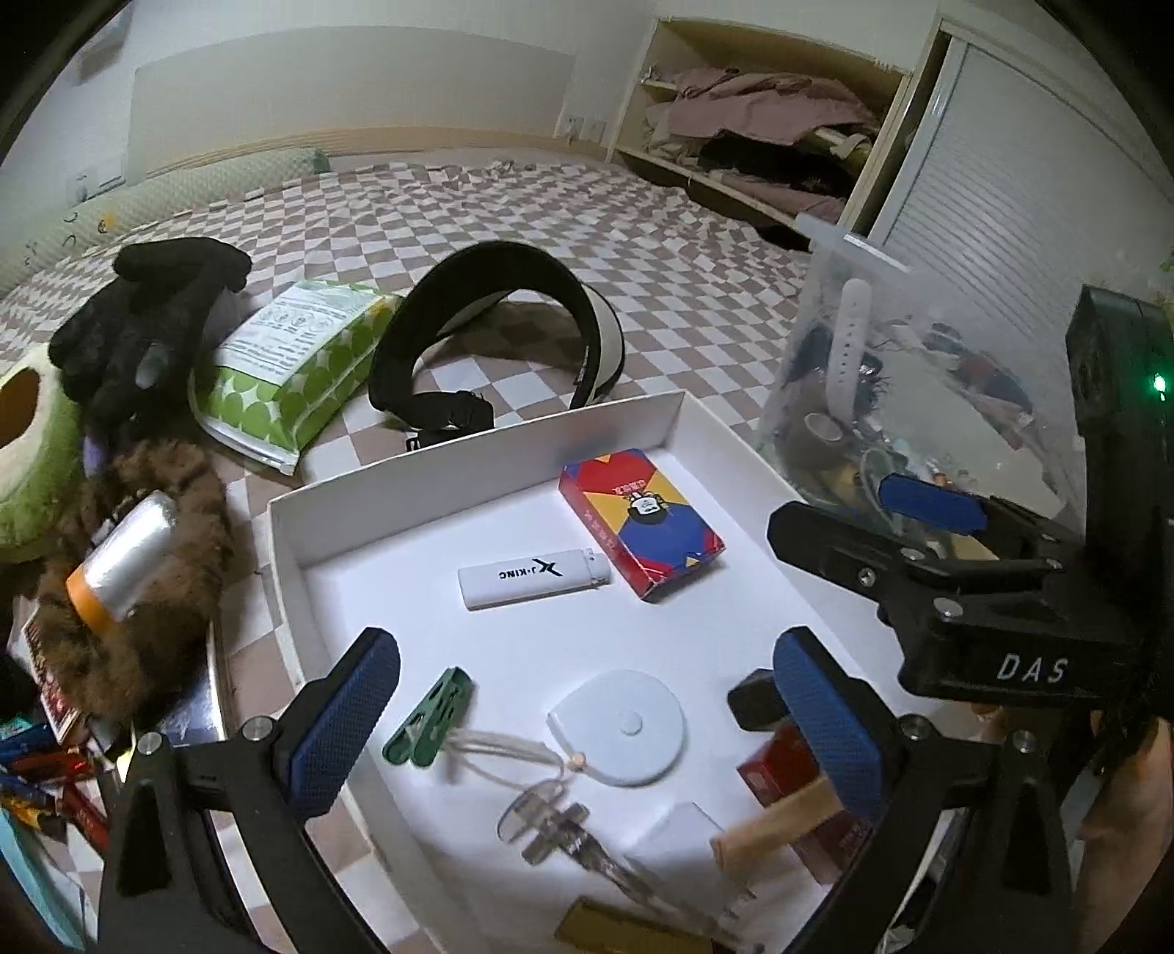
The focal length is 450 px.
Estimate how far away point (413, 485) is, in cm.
21.4
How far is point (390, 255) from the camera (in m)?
0.447
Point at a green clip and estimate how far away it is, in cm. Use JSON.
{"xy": [428, 716], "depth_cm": 15.7}
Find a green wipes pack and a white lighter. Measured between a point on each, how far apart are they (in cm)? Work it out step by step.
Green wipes pack: pixel (293, 366), depth ≈ 23.2 cm
White lighter: pixel (535, 577), depth ≈ 22.4 cm
Difference in the image plane ≈ 20.1 cm
Depth difference = 23.2 - 22.4 = 0.8 cm
Distance = √(difference in the image plane² + depth difference²) = √(20.1² + 0.8²) = 20.1 cm
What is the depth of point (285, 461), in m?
0.222
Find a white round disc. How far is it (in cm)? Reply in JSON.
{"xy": [618, 726], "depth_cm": 17.3}
